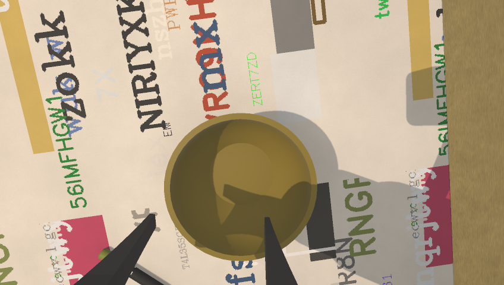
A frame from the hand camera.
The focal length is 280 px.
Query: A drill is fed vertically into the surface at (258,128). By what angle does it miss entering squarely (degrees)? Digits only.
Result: 61
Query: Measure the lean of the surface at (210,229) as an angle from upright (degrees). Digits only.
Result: 23
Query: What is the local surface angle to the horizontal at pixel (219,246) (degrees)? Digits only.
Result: 83
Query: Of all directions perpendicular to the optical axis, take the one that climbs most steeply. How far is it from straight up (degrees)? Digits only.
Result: 82
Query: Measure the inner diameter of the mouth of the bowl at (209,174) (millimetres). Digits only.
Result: 85
